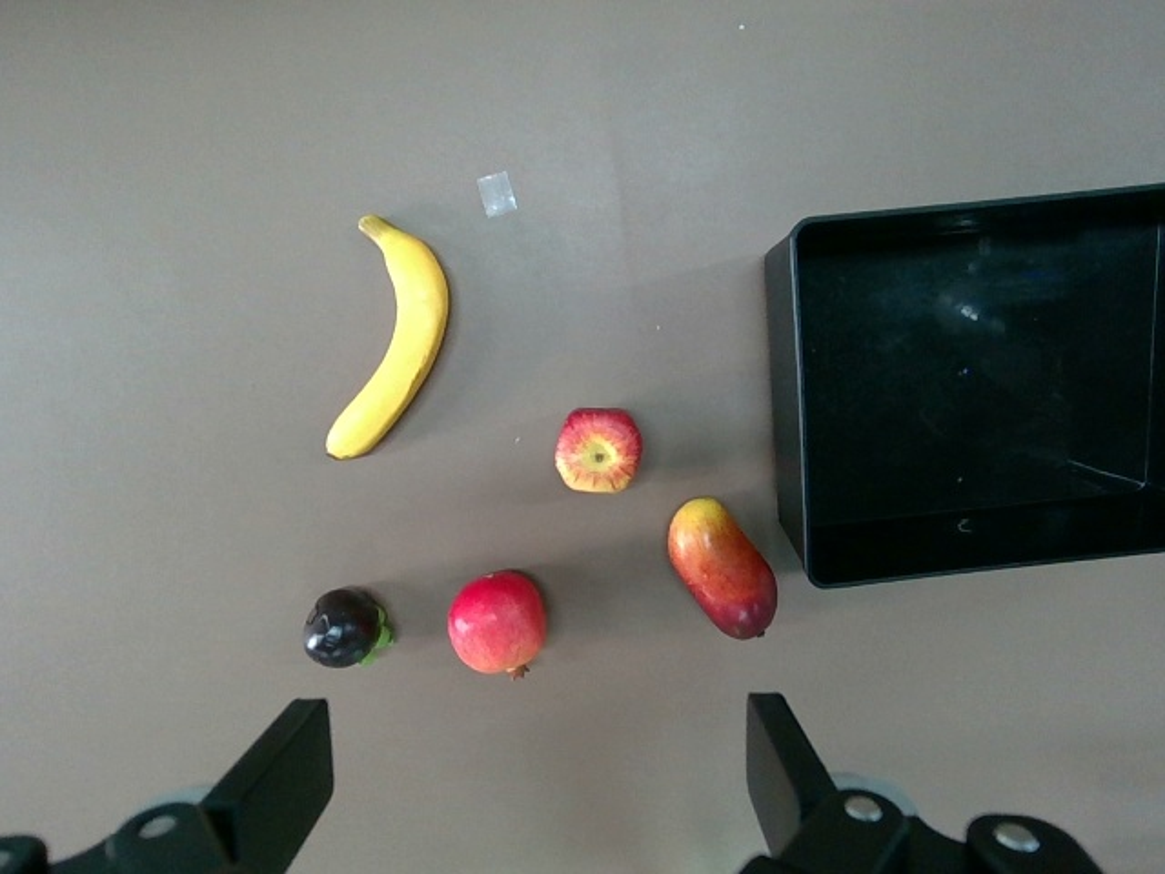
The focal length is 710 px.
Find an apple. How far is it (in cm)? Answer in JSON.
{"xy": [599, 450], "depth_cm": 51.5}
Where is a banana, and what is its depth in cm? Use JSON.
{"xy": [395, 343], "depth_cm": 52.8}
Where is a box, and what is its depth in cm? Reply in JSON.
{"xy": [792, 419], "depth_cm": 48.7}
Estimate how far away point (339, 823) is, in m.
0.653
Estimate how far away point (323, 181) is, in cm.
54.1
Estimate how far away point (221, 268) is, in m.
0.556
